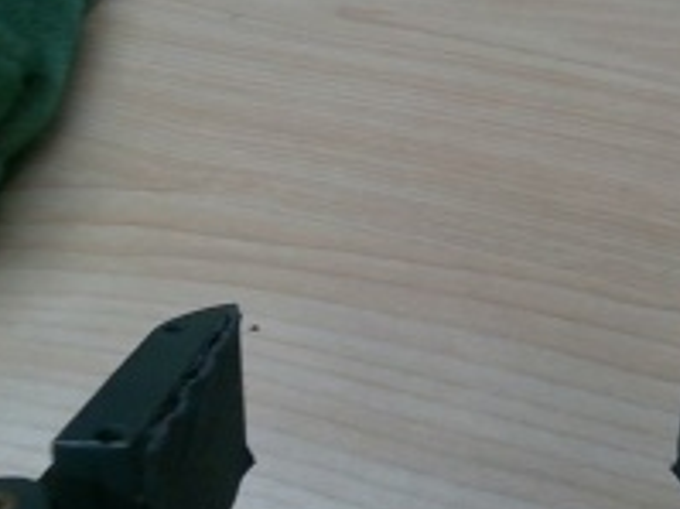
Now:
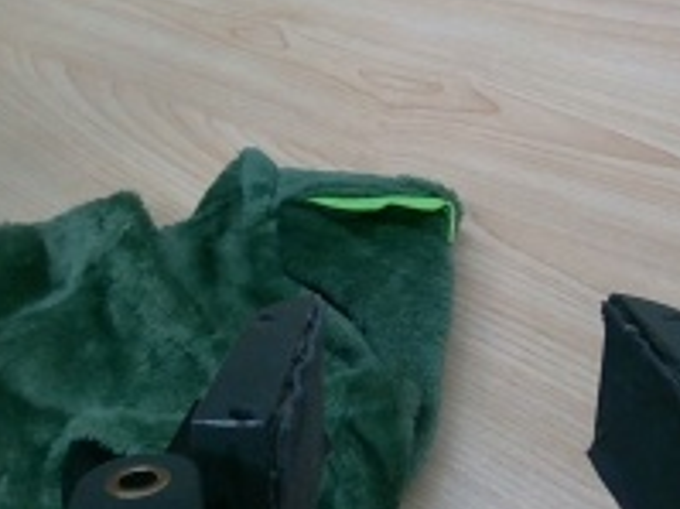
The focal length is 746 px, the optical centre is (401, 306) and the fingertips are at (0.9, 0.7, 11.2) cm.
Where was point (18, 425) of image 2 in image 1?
out of view
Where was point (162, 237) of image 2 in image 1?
out of view
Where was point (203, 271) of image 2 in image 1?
out of view
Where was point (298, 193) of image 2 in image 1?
out of view
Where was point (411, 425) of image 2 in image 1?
[18, 76]
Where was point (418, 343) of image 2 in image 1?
[40, 31]
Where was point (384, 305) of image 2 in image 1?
[5, 9]
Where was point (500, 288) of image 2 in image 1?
[141, 22]
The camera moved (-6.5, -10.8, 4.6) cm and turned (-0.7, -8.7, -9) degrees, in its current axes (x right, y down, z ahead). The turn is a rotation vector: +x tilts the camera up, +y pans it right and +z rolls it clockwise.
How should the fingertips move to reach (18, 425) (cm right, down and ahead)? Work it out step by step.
Same point in image 1: out of view, so can't triangulate
Depth ≈ 18.8 cm
Right of the camera = (x − centre x) × depth ÷ focal length = (18 − 401) × 18.8 ÷ 746 = -9.7 cm
Down from the camera = (y − centre y) × depth ÷ focal length = (425 − 306) × 18.8 ÷ 746 = 3.0 cm
From the fingertips = (right, down, depth) − fingertips = (-9.7, 3.0, 18.8) − (0.9, 0.7, 11.2) = (-10.6, 2.3, 7.6) cm
Between the fingers? no
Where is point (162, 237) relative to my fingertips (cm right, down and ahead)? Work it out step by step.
Same point in image 1: out of view, so can't triangulate
Depth ≈ 23.1 cm
Right of the camera = (x − centre x) × depth ÷ focal length = (162 − 401) × 23.1 ÷ 746 = -7.4 cm
Down from the camera = (y − centre y) × depth ÷ focal length = (237 − 306) × 23.1 ÷ 746 = -2.1 cm
From the fingertips = (right, down, depth) − fingertips = (-7.4, -2.1, 23.1) − (0.9, 0.7, 11.2) = (-8.3, -2.8, 11.9) cm
Between the fingers? no
